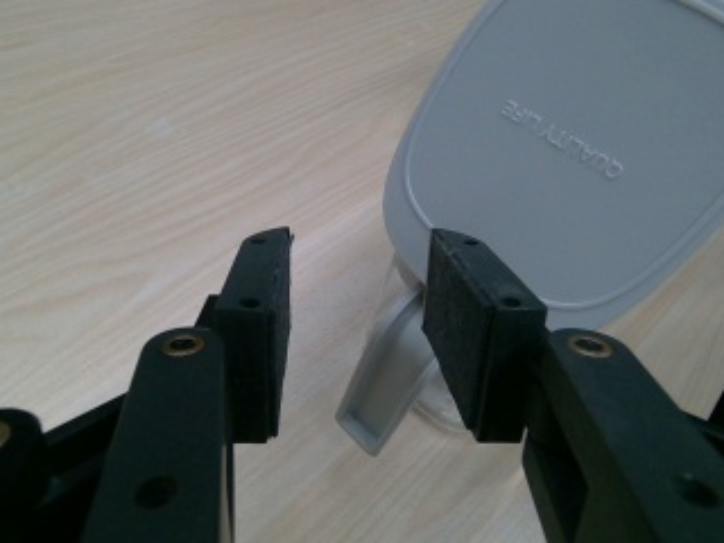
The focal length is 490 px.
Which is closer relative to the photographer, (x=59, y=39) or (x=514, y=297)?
(x=514, y=297)

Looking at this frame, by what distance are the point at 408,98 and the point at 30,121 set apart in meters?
0.266

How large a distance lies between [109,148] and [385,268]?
18.7cm

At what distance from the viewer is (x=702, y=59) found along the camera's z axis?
0.127m

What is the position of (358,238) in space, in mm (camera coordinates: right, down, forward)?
(-3, -19, 285)

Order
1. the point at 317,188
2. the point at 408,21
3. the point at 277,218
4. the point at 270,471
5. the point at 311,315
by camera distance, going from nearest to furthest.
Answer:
the point at 270,471 < the point at 311,315 < the point at 277,218 < the point at 317,188 < the point at 408,21

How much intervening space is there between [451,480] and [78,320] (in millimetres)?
182

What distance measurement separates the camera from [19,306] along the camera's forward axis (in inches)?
8.55

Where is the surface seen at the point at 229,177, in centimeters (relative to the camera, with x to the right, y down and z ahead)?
(-8.2, -5.8, 29.6)

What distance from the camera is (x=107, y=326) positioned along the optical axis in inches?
8.67

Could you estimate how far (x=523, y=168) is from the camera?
10.8cm

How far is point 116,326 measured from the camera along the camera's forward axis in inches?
8.71

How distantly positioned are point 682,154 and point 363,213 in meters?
0.188

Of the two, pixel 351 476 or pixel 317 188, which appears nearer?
pixel 351 476

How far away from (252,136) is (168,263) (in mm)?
118

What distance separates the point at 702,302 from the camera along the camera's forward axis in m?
0.304

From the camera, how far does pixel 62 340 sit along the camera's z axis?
21.2 cm

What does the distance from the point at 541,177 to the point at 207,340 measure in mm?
76

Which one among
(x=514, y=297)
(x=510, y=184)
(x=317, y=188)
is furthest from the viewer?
(x=317, y=188)

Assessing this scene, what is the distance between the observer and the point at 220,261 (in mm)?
256

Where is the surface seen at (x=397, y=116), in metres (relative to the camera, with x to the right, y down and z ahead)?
(0.025, -0.116, 0.369)

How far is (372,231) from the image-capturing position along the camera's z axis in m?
0.290
